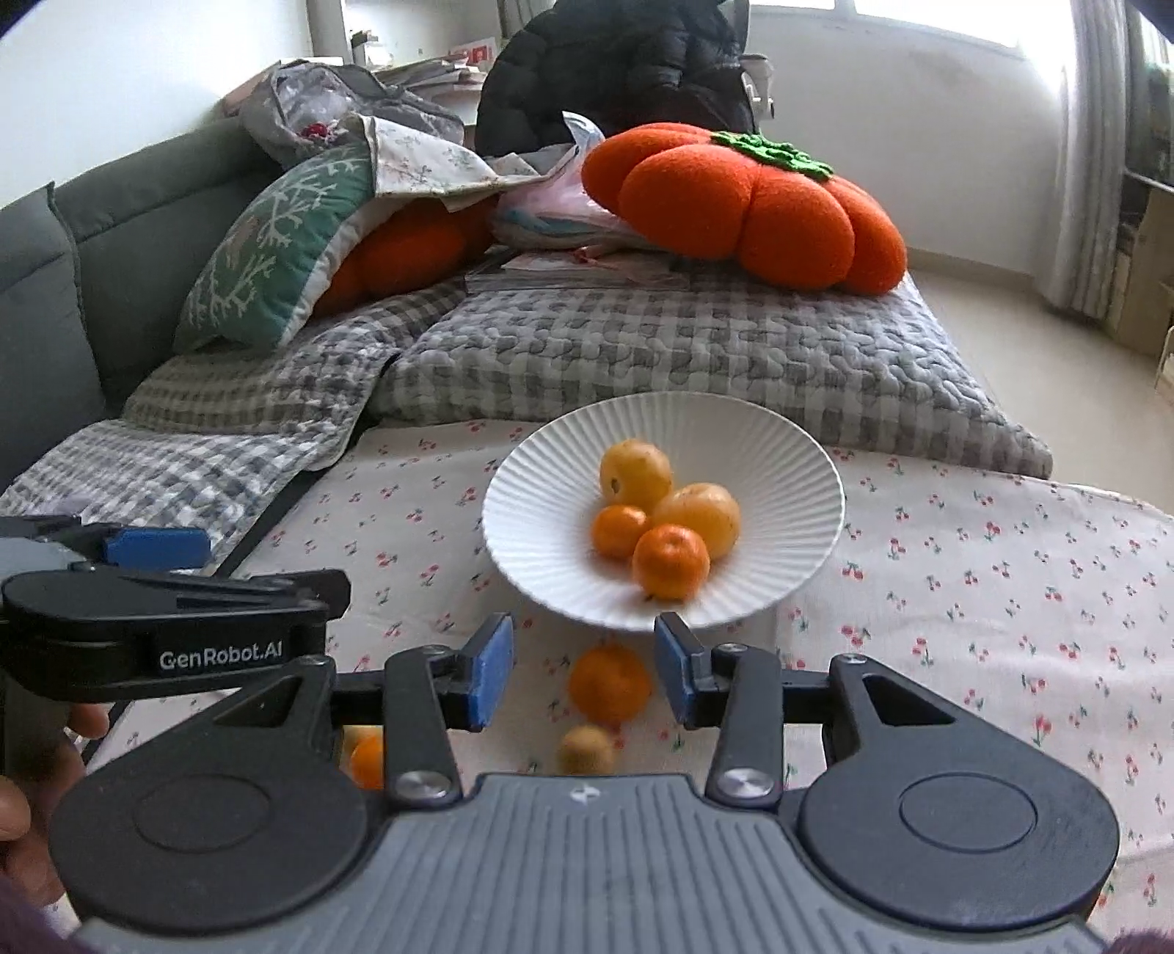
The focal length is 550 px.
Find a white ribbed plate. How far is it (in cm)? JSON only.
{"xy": [779, 470], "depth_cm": 33.1}
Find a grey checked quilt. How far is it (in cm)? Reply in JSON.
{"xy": [661, 360], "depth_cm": 42.2}
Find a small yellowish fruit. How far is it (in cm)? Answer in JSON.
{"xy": [587, 748], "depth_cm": 22.0}
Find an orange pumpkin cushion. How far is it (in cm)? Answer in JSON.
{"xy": [747, 207], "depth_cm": 42.6}
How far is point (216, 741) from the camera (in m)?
0.056
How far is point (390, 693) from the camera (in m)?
0.079
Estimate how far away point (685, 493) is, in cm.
30.0
